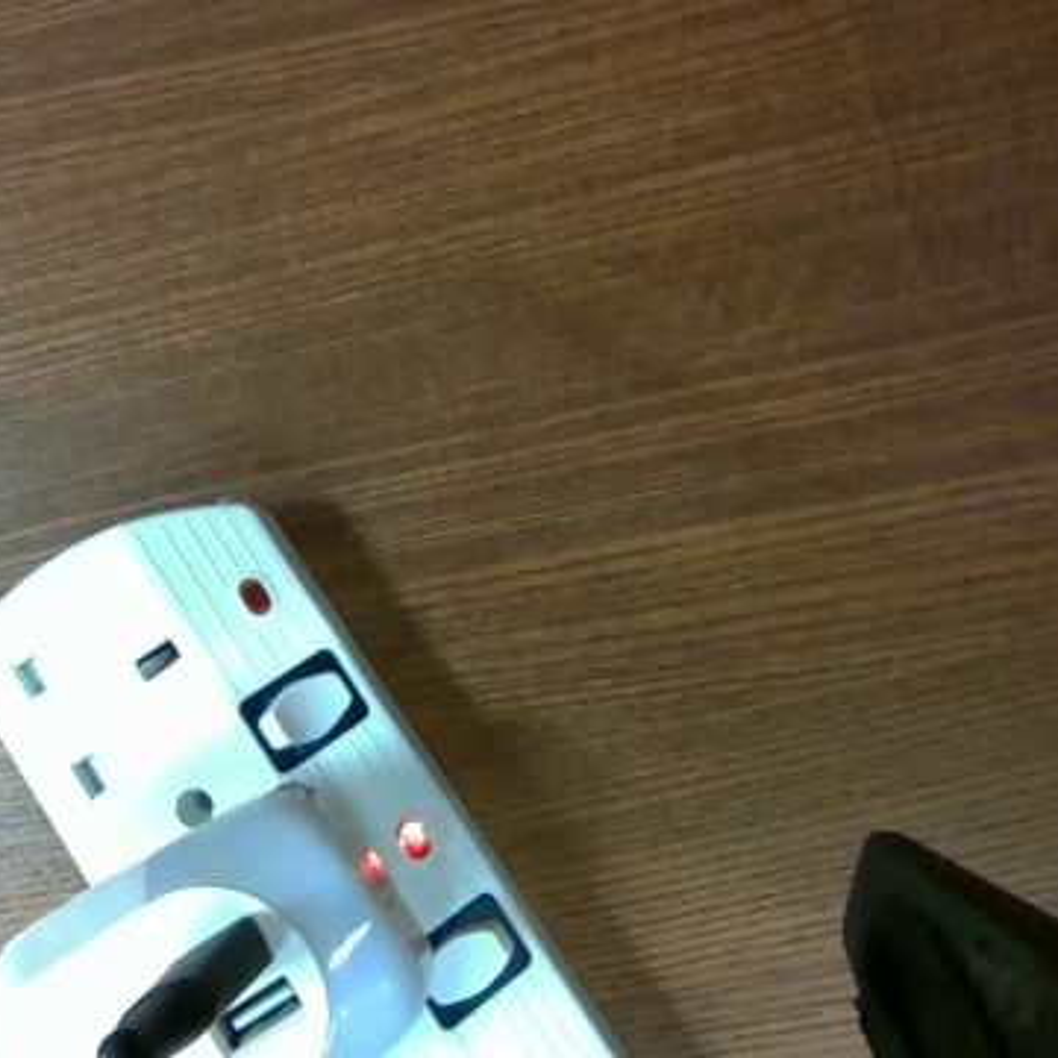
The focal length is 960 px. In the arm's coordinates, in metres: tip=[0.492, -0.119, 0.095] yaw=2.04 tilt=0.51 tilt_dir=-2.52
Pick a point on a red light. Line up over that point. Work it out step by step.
Red light: at (415, 841)
Spot straight below the gripper: (431, 747)
Offset right in the picture ~ -0.003 m
Offset up in the picture ~ -0.017 m
Picture right, in the arm's axes = (cos(yaw), sin(yaw)) = (cos(2.04), sin(2.04)) = (-0.452, 0.892)
Picture up, in the arm's axes = (-sin(yaw), cos(yaw)) = (-0.892, -0.452)
Move = offset right * picture right + offset up * picture up = -0.003 * (-0.452, 0.892) + (-0.017) * (-0.892, -0.452) = (0.017, 0.005) m
Goal = tip + move = (0.492, -0.119) + (0.017, 0.005) = (0.509, -0.114) m
Length of the move = sqrt(0.017**2 + 0.005**2) = 0.018 m
Lined up before the move (within 0.02 m)? 0.018 < 0.02, so yes
